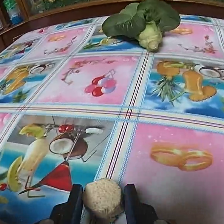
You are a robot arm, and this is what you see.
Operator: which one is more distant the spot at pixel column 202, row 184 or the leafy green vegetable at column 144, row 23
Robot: The leafy green vegetable at column 144, row 23 is further away.
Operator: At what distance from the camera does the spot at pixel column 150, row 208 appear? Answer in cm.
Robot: Roughly 8.7 cm from the viewpoint.
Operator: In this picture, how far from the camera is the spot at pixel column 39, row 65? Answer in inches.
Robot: The camera is 13.0 in from the spot at pixel column 39, row 65.
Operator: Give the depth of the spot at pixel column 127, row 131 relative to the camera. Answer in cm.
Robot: It's about 17.1 cm away.
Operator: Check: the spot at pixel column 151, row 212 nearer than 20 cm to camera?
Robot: yes
